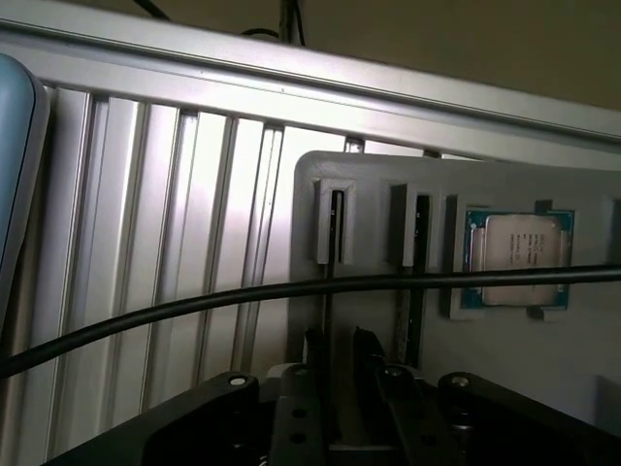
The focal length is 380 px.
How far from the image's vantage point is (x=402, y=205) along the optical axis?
0.550 ft

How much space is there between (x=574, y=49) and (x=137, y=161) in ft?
4.438

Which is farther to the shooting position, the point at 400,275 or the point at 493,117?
the point at 493,117

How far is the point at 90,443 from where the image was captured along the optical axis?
0.075 m

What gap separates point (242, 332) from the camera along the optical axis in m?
0.187

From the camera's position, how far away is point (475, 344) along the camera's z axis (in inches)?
7.38

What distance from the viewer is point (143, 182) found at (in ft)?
0.583

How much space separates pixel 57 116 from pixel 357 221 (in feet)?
0.476

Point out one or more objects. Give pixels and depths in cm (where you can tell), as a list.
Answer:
- black cable (194,303)
- ram (331,277): 17.5 cm

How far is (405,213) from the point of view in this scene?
0.534 feet

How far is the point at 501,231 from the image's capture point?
0.173 metres

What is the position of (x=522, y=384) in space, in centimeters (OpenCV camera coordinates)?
(10.7, 7.5, 19.1)

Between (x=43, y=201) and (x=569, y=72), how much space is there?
1.354 metres

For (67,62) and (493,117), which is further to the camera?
(493,117)

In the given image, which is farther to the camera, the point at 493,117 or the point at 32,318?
the point at 493,117

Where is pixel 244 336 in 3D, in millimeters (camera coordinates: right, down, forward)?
(-32, 49, 187)

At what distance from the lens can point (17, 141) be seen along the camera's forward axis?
13.8cm

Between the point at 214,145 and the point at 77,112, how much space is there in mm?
63
